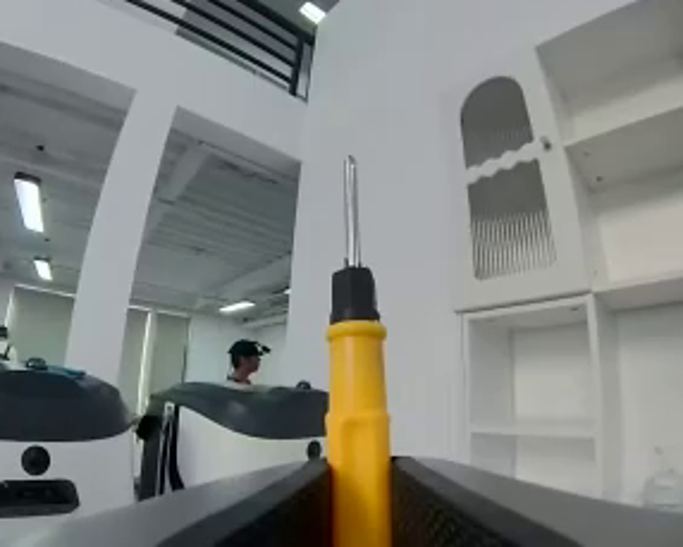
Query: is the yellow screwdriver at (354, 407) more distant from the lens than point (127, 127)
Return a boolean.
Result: false
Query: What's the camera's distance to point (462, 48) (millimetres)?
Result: Roughly 1236 millimetres from the viewpoint.
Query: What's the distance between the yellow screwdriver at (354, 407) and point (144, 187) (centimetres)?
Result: 161 centimetres
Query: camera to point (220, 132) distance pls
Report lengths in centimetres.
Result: I'd estimate 178 centimetres.
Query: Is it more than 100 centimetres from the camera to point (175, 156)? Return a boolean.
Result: true
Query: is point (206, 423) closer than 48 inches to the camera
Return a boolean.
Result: true
